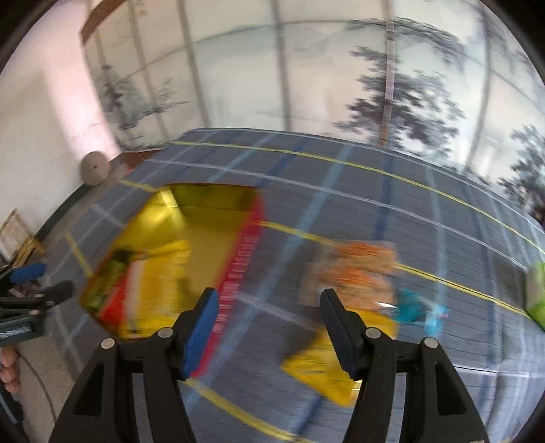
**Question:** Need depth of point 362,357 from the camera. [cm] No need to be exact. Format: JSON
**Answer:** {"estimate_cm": 6}

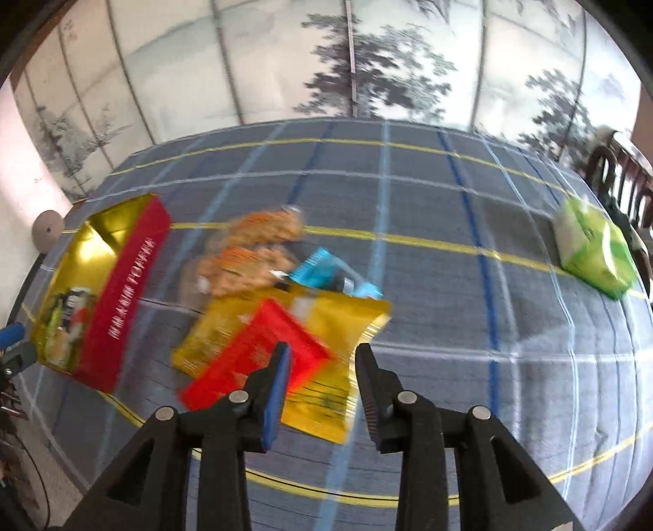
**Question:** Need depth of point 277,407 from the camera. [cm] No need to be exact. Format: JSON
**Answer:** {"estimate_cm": 8}

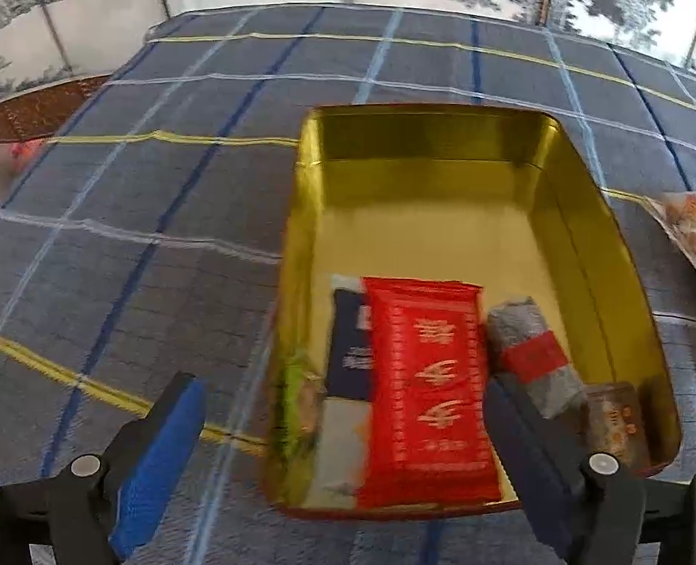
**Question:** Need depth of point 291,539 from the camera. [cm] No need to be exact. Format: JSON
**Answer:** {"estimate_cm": 16}

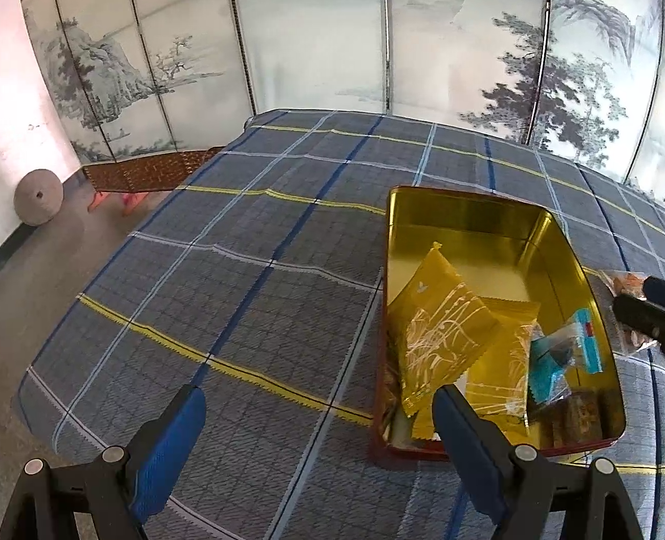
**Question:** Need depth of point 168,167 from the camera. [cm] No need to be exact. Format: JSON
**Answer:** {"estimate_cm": 142}

